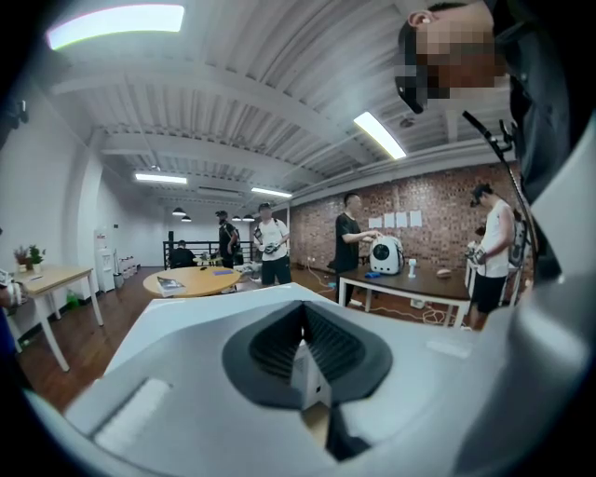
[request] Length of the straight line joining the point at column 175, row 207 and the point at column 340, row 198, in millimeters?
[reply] 5626
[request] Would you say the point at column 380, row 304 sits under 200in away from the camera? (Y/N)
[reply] Y
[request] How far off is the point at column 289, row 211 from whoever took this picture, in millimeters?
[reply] 5567
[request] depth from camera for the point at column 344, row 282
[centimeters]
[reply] 140.7
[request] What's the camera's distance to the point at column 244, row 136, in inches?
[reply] 85.4
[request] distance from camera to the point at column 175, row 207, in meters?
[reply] 4.057
